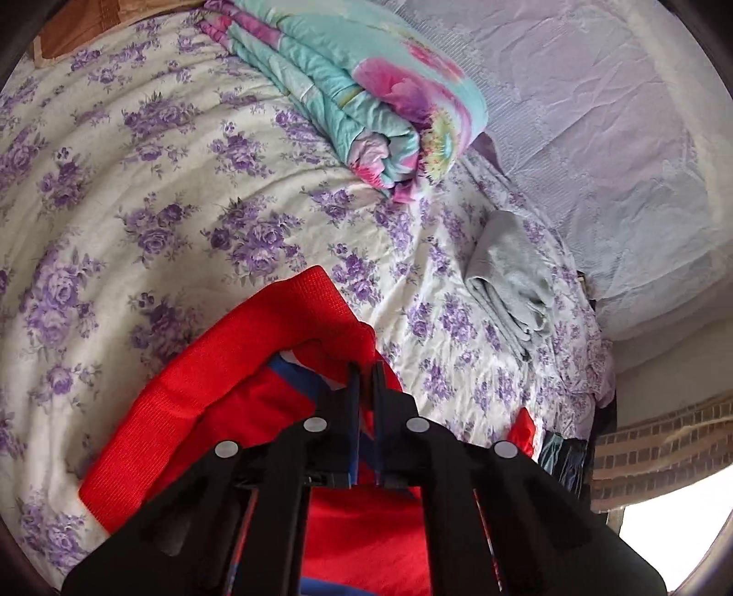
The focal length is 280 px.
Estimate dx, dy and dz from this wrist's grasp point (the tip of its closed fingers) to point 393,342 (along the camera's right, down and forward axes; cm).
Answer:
(2.8, 0.6, 14.1)

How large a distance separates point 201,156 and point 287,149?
3.65 inches

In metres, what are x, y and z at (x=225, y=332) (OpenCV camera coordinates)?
(-0.070, 0.016, 0.129)

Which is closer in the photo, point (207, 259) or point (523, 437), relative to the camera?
point (207, 259)

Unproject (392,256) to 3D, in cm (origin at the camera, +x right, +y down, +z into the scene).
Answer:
(2.9, -4.6, 29.0)

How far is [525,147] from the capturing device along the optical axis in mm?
521

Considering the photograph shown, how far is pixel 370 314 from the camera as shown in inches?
9.99

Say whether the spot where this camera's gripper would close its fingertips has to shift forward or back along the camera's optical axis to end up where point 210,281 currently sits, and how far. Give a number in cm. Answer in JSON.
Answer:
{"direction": "forward", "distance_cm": 4.1}

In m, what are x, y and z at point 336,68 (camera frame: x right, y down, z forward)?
(-0.030, -0.257, 0.232)

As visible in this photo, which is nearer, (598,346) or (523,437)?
(523,437)

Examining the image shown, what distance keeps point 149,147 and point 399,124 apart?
236 mm

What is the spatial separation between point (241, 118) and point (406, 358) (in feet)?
0.950

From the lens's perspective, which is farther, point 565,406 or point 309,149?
point 565,406

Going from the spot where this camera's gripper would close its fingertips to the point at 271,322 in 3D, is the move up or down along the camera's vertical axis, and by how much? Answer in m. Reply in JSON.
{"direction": "up", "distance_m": 0.024}

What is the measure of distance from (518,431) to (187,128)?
0.605 metres

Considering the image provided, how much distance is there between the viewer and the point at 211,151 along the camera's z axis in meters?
0.187

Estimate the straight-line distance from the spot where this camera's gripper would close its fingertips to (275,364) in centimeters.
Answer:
5.1

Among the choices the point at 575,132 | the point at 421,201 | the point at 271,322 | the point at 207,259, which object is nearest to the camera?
the point at 271,322

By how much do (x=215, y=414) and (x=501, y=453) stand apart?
14.4cm

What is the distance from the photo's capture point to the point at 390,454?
0.225 ft

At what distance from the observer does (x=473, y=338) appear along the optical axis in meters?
0.377

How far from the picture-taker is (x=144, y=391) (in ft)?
0.355

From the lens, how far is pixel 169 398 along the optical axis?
0.116 metres

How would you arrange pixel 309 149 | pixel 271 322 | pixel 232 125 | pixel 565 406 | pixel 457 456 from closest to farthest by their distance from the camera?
pixel 457 456, pixel 271 322, pixel 232 125, pixel 309 149, pixel 565 406

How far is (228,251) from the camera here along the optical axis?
185mm

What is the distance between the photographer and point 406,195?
31.0 cm

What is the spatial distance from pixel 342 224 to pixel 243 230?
0.312 ft
